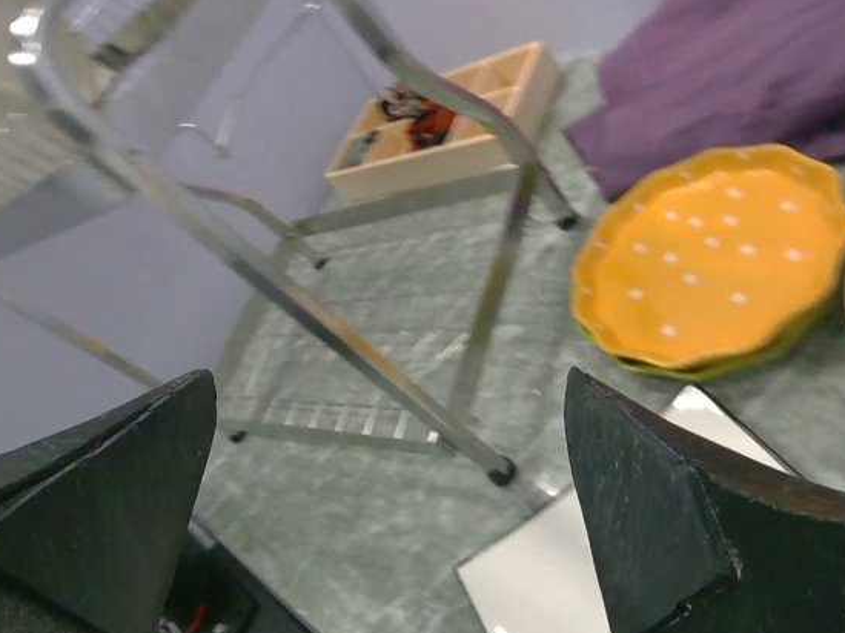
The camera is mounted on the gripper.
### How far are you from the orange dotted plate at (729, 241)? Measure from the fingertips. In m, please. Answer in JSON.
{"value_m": 0.384}

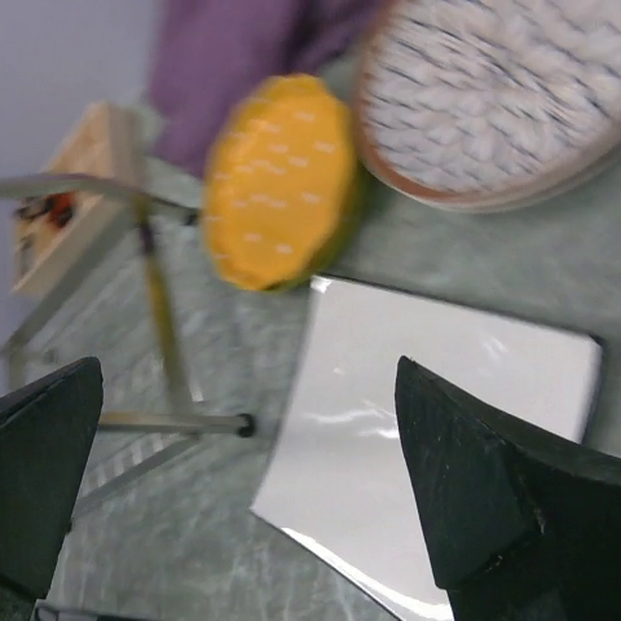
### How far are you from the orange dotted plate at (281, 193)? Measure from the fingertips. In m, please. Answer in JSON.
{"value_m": 0.342}

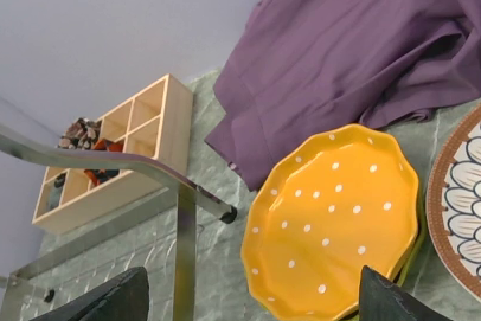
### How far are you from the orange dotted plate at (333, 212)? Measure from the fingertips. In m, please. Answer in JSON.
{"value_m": 0.306}

